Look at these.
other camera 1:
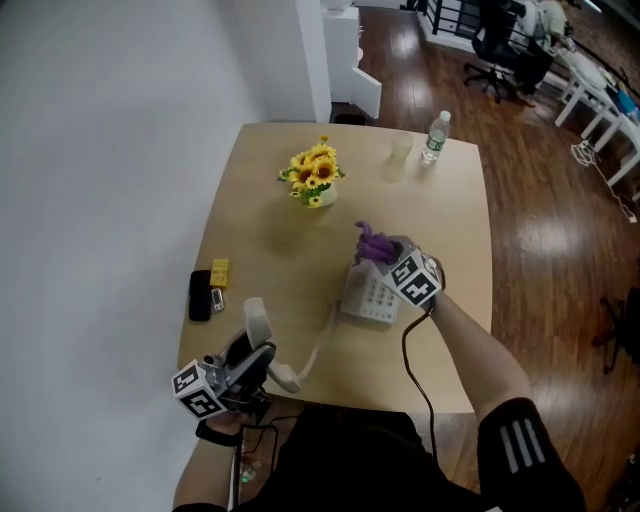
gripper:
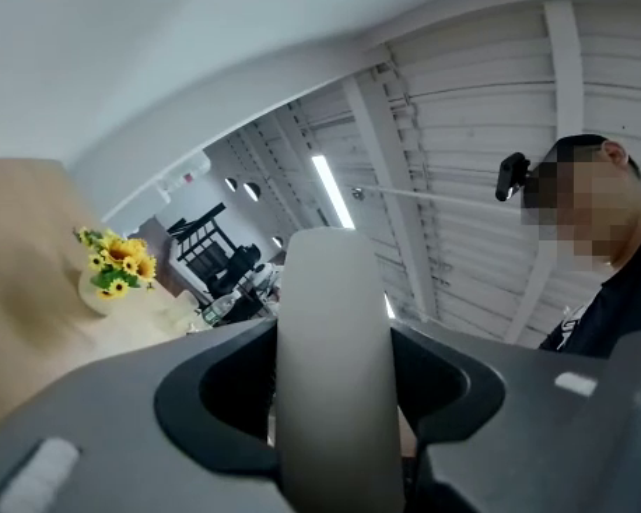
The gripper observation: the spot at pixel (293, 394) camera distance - 0.08 meters
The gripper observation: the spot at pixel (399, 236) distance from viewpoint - 2.70 meters
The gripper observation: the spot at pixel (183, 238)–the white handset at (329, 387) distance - 4.73 meters
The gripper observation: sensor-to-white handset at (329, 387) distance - 0.08 meters
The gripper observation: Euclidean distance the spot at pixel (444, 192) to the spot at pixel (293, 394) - 2.52 meters
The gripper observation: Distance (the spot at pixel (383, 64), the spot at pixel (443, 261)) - 2.65 meters
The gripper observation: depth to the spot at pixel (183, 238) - 3.89 meters
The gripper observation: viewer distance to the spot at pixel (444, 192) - 2.05 meters
